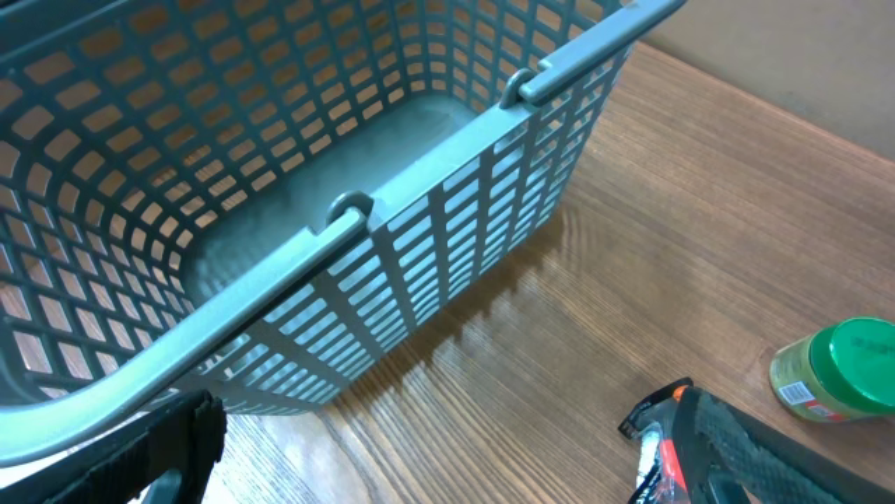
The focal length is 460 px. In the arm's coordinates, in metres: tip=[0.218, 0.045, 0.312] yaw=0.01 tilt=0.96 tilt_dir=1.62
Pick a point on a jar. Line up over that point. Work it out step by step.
Jar: pixel (834, 368)
Going straight down, the gripper lands at: (468, 480)
Offset right in the picture ≈ 0.266 m
Offset up in the picture ≈ 0.067 m
Picture right, in the arm's axes = (cos(yaw), sin(yaw)) = (cos(0.01), sin(0.01)) = (1.000, 0.010)
Picture up, in the arm's axes = (-sin(yaw), cos(yaw)) = (-0.010, 1.000)
Move = offset right · picture right + offset up · picture up = 0.266 · (1.000, 0.010) + 0.067 · (-0.010, 1.000) = (0.265, 0.070) m
Target = tip + move = (0.218, 0.045) + (0.265, 0.070) = (0.483, 0.115) m
Distance to move = √(0.265² + 0.070²) = 0.274 m
Lined up already (within 0.02 m)? 0.274 ≥ 0.02, so no
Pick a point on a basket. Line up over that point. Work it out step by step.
Basket: pixel (284, 161)
Going straight down, the gripper lands at: (468, 480)
Offset right in the picture ≈ -0.189 m
Offset up in the picture ≈ 0.302 m
Picture right, in the arm's axes = (cos(yaw), sin(yaw)) = (cos(0.01), sin(0.01)) = (1.000, 0.010)
Picture up, in the arm's axes = (-sin(yaw), cos(yaw)) = (-0.010, 1.000)
Move = offset right · picture right + offset up · picture up = -0.189 · (1.000, 0.010) + 0.302 · (-0.010, 1.000) = (-0.192, 0.300) m
Target = tip + move = (0.218, 0.045) + (-0.192, 0.300) = (0.026, 0.345) m
Distance to move = √((-0.192)² + 0.300²) = 0.356 m
Lined up already (within 0.02 m)? 0.356 ≥ 0.02, so no
